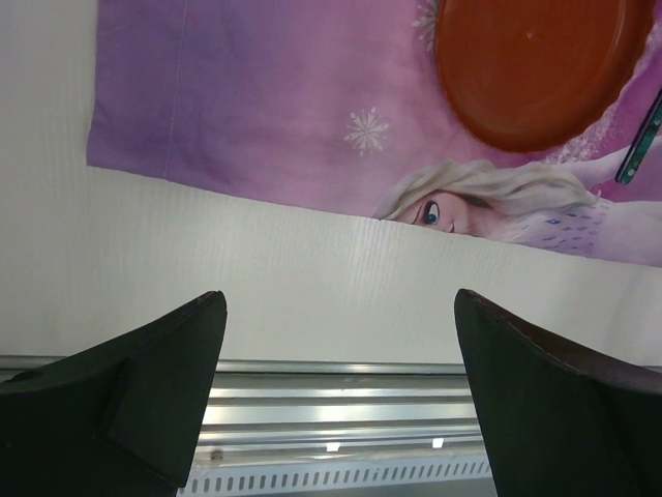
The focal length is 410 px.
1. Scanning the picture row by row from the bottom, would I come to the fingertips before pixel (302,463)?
No.
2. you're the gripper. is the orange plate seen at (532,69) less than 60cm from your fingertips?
Yes.
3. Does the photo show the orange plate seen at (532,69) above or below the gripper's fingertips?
Above.
